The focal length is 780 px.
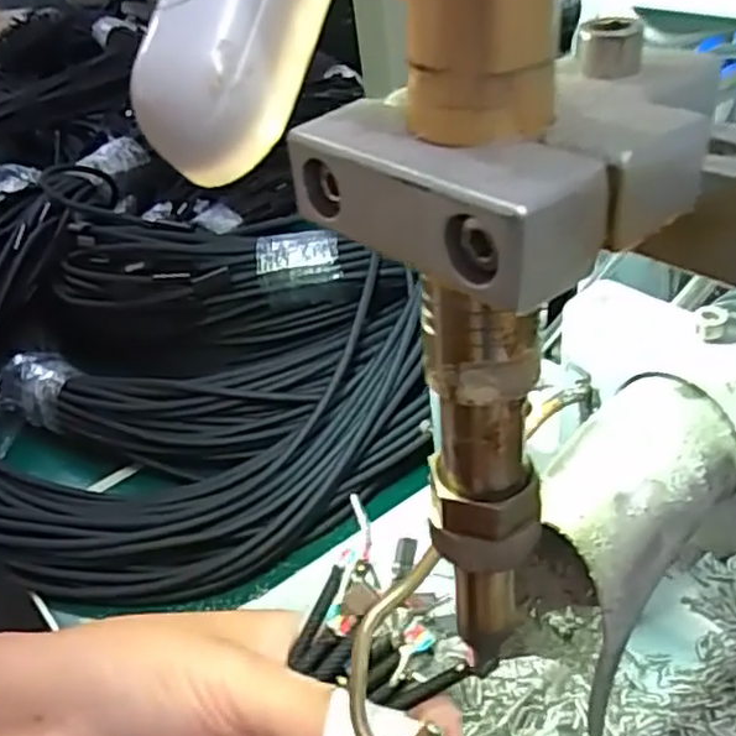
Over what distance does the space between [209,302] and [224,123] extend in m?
0.276

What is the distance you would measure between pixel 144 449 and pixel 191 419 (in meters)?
0.028

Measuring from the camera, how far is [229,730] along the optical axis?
0.190m

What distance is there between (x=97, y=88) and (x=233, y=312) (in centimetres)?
51.5

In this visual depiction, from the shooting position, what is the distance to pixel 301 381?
36.2 cm

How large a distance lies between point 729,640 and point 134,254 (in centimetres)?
30.1

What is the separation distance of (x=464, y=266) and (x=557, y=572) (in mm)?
114

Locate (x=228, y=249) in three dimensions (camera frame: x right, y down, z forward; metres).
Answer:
(-0.067, -0.056, 0.372)

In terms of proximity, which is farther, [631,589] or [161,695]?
[161,695]

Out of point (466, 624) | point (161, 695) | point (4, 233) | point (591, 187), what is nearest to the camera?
point (591, 187)

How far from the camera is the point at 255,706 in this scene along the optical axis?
0.190m

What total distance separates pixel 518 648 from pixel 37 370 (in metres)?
0.302

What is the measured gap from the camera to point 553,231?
0.267 feet

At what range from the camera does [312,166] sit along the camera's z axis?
0.329 feet

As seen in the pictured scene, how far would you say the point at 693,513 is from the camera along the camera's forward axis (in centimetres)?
15.5

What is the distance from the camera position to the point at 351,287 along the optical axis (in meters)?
0.378

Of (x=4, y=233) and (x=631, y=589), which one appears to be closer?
(x=631, y=589)

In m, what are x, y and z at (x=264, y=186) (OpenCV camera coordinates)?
(-0.077, -0.131, 0.573)

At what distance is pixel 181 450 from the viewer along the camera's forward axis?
356 millimetres

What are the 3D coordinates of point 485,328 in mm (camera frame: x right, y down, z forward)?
(15, -5, 104)

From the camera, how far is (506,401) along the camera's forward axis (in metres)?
0.113

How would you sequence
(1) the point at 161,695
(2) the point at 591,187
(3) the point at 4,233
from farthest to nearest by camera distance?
(3) the point at 4,233 → (1) the point at 161,695 → (2) the point at 591,187
